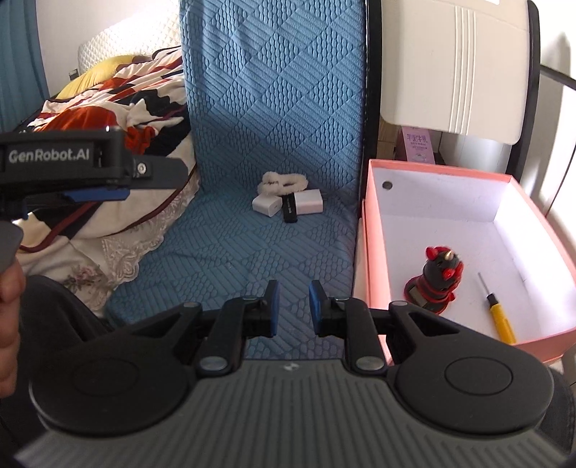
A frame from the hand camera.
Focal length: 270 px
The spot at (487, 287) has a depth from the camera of 32.3 centimetres.
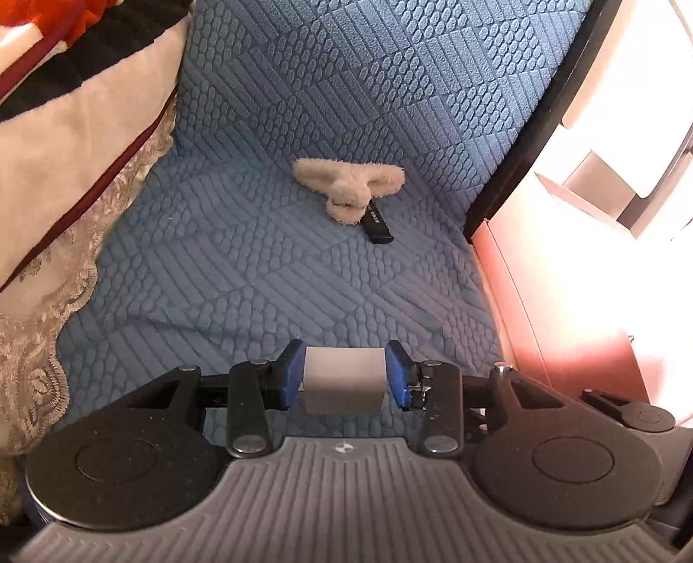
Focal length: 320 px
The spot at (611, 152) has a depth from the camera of 28.9 centimetres.
